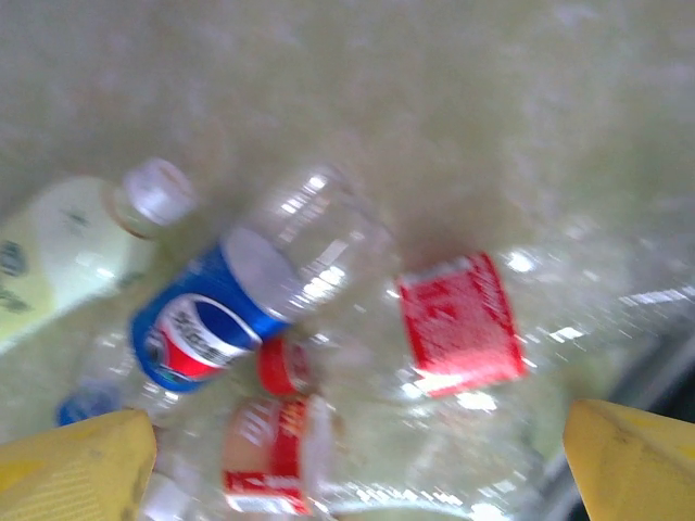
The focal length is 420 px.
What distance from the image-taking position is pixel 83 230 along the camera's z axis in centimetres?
20.0

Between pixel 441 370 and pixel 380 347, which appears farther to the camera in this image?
pixel 380 347

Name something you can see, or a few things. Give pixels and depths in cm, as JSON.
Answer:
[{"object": "white cap", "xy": [161, 192], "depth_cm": 20.5}, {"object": "red label", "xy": [462, 320], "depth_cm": 18.3}]

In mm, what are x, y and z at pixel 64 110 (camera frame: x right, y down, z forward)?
(-170, -90, 248)

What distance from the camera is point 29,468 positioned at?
2.71 inches

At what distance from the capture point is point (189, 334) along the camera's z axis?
0.207 m

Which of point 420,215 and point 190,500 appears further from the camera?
point 190,500

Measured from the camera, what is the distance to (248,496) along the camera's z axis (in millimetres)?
218

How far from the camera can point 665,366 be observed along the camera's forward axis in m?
0.234

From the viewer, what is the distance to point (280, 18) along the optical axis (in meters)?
0.220

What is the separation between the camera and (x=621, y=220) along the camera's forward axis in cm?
21.9

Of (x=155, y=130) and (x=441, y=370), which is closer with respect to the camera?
(x=441, y=370)

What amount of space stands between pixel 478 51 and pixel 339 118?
7.8 cm

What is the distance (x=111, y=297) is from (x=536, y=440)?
282 mm

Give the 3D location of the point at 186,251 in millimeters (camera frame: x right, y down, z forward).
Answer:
(-100, -6, 258)

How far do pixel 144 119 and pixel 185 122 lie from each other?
2.5cm

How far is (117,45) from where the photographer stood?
0.771 feet

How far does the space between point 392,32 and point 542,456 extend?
0.849 ft
